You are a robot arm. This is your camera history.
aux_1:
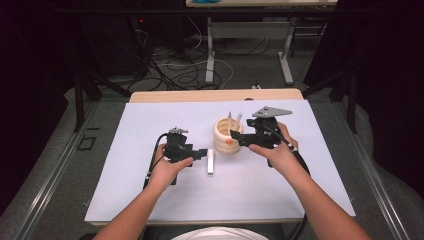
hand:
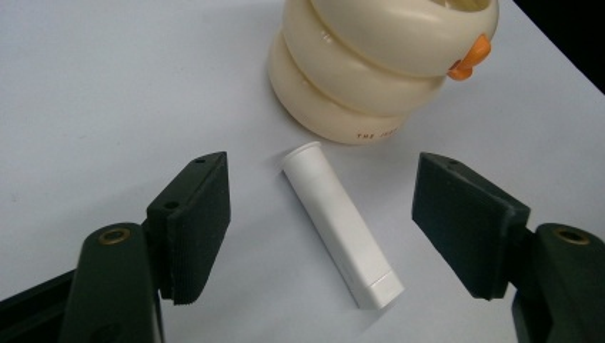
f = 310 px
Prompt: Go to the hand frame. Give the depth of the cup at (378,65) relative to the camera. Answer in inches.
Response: Roughly 5.6 inches

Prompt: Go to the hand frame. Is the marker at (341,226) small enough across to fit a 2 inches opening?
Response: Yes

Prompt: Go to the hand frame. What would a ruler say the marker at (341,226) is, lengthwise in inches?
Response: Roughly 3.4 inches

